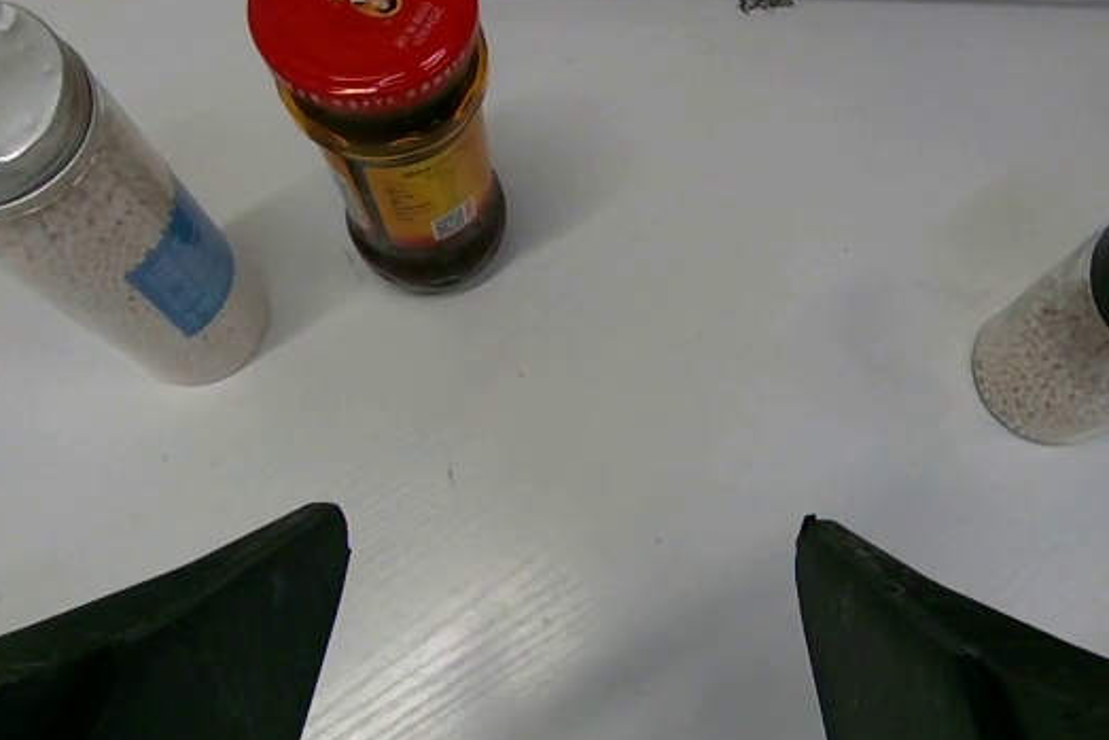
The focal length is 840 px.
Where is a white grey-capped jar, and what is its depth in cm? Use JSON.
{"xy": [41, 174], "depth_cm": 21.2}
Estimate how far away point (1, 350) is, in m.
0.341
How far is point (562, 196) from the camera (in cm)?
37.3
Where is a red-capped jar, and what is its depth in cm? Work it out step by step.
Location: (361, 9)
Edges: (295, 119), (483, 88)
Size in pixels = √((483 - 295)² + (119 - 88)²) = 191 px
True size ≈ 5.8 cm
Depth = focal length × true size / size in pixels = 840 × 5.8 / 191 = 25.5 cm
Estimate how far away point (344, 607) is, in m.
0.320
